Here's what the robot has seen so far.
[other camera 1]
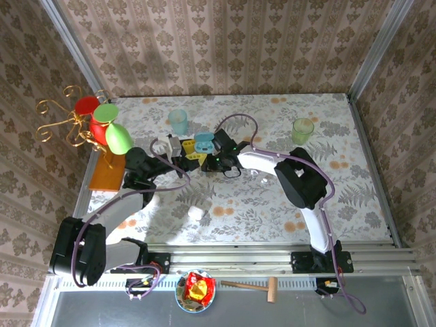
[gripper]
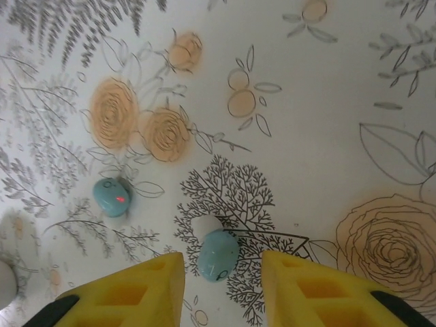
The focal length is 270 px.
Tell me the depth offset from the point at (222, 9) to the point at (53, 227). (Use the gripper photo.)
0.074 m
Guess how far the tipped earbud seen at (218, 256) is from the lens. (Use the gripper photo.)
0.105 m
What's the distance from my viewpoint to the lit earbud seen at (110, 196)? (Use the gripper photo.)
0.137 m
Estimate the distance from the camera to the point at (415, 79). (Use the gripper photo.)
0.082 m
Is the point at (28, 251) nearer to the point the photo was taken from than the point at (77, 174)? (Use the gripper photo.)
no
